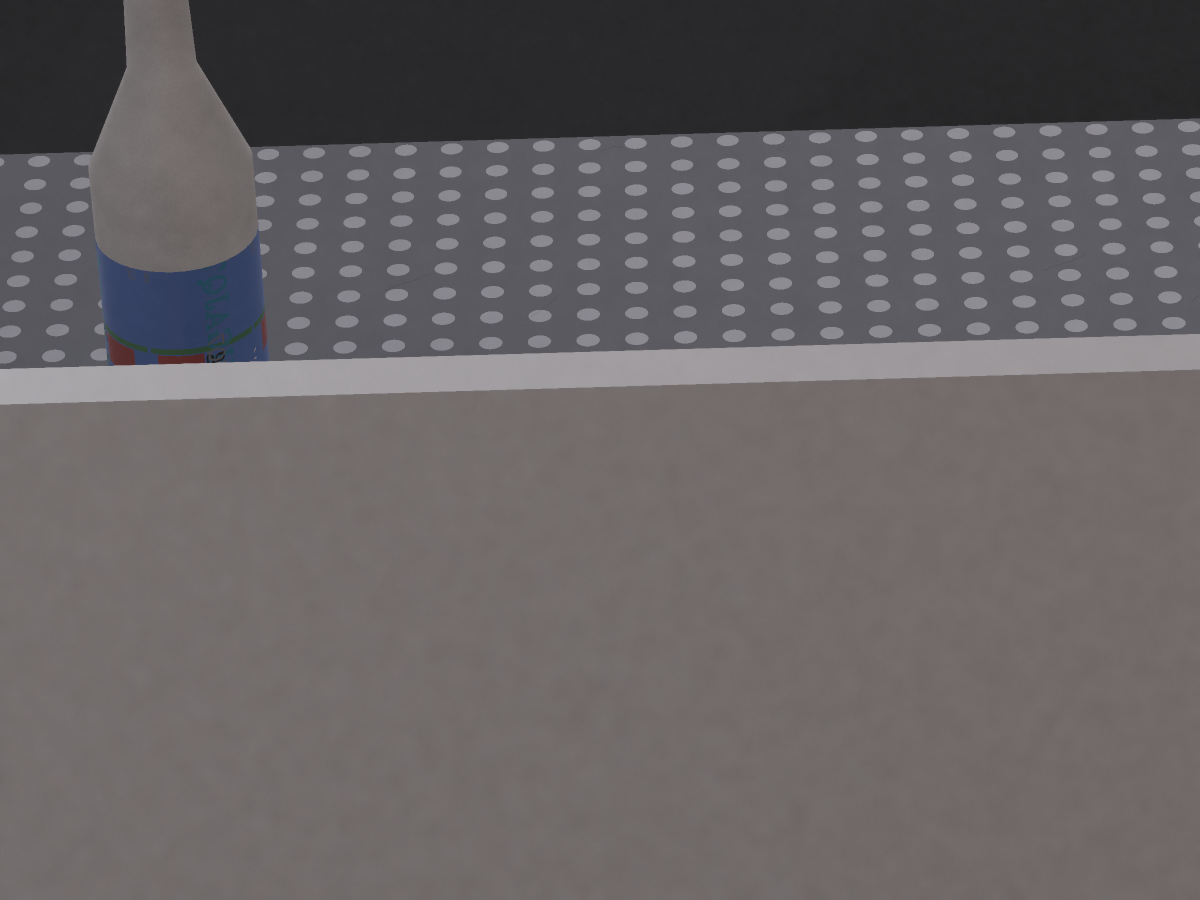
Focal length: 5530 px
the surface at (69, 889) depth value: 1.76 m
the surface at (192, 230) depth value: 2.53 m
the surface at (785, 263) depth value: 2.81 m
the surface at (189, 32) depth value: 2.51 m
the surface at (217, 114) depth value: 2.53 m
the surface at (116, 334) depth value: 2.57 m
the surface at (162, 279) distance from lens: 2.54 m
the surface at (785, 263) to the surface at (162, 279) straight line: 0.40 m
